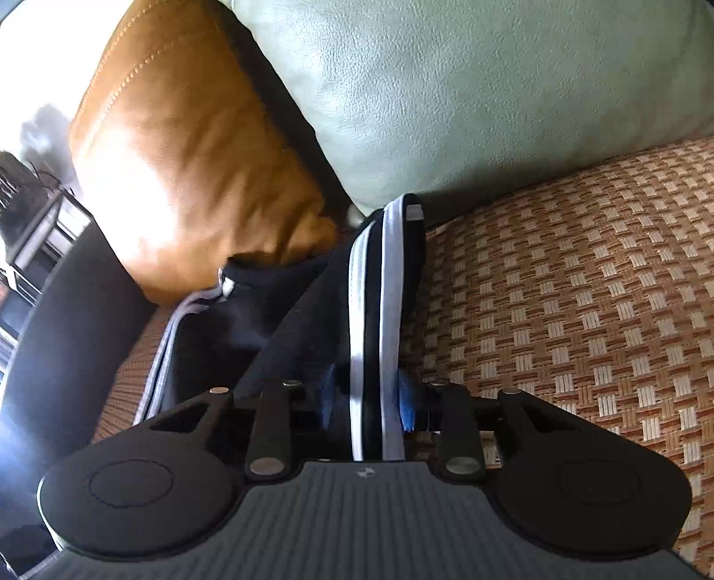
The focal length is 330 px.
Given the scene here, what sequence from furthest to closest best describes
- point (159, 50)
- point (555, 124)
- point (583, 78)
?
point (159, 50), point (555, 124), point (583, 78)

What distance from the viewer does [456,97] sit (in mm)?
190

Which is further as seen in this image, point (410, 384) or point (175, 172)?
point (175, 172)

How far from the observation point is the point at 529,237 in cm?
18.2

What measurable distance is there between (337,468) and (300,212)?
29.3 centimetres

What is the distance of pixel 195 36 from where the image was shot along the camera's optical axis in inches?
9.10

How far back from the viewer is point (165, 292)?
18.09 inches

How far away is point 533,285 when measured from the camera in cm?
15.9

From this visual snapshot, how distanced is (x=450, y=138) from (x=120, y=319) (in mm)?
680

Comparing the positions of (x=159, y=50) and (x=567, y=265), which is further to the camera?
(x=159, y=50)

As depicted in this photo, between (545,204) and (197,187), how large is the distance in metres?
0.311

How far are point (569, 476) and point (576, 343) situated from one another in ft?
0.316

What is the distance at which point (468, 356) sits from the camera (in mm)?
158

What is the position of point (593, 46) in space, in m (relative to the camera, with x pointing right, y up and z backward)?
(0.145, 0.153, -0.129)

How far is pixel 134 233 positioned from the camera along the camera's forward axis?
376 millimetres

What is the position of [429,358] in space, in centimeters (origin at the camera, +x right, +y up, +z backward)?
(3.4, -3.9, -17.3)

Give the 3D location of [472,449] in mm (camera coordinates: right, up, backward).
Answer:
(23, -34, -61)

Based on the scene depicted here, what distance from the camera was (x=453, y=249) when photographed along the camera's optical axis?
0.727 feet

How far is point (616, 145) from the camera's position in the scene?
6.78 inches

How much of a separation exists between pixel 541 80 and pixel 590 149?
0.063 metres

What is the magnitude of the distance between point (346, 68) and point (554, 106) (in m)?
0.147

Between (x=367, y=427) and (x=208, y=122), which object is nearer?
(x=367, y=427)

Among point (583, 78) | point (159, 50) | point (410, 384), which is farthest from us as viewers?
point (159, 50)
